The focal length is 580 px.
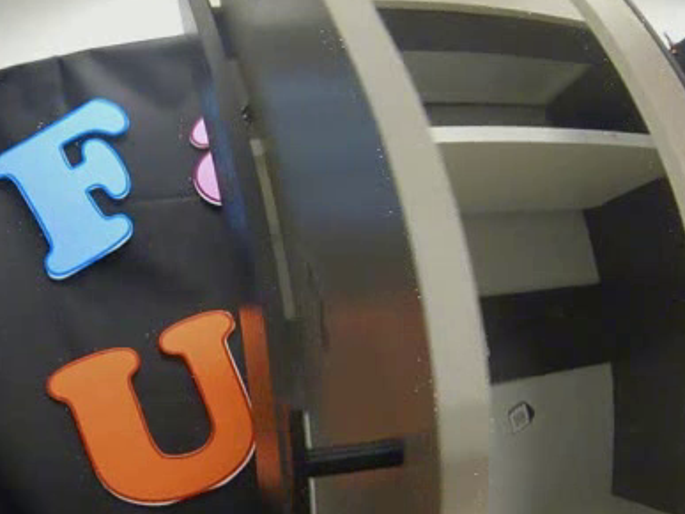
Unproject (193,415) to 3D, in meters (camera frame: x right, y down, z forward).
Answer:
(-0.243, 0.301, 0.889)

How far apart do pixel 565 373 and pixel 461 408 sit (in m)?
0.636

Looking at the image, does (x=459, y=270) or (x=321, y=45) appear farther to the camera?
(x=321, y=45)

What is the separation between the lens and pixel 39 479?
0.784 meters

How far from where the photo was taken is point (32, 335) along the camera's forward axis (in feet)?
2.772

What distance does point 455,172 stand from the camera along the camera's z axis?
535mm

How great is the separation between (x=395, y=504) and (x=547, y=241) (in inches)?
25.14

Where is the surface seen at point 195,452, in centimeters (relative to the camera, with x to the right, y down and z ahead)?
(-23.5, 37.2, 87.3)

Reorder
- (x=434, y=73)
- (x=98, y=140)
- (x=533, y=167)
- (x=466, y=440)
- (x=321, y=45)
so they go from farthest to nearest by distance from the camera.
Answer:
(x=98, y=140) > (x=434, y=73) > (x=533, y=167) > (x=321, y=45) > (x=466, y=440)

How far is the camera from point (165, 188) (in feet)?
3.217

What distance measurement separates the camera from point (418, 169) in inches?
5.88

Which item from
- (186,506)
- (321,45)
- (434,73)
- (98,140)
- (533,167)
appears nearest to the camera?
(321,45)

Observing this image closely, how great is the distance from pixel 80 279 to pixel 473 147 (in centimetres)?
72.1

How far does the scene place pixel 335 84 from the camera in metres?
0.182

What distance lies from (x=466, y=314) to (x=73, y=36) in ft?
5.233

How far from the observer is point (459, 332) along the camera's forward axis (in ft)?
0.462

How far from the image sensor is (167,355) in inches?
35.57

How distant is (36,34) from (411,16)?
1.311 meters

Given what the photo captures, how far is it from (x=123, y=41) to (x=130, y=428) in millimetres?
885

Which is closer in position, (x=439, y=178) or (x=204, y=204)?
(x=439, y=178)

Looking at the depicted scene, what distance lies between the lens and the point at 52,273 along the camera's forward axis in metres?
0.885

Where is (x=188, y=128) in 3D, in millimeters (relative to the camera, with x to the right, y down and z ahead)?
(-270, -280, 1028)
